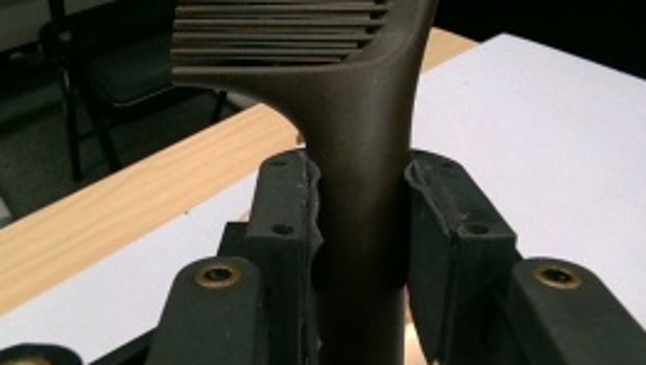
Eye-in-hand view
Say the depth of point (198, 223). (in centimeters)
The camera is 35.1cm from point (198, 223).

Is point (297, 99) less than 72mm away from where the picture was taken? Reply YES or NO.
NO.

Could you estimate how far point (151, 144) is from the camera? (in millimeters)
Approximately 1551mm.

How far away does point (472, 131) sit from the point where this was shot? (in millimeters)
Roughly 431mm.

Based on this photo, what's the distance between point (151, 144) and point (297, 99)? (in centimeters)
roughly 153.5cm

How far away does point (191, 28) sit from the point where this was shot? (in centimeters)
Roughly 10.4cm from the viewpoint.

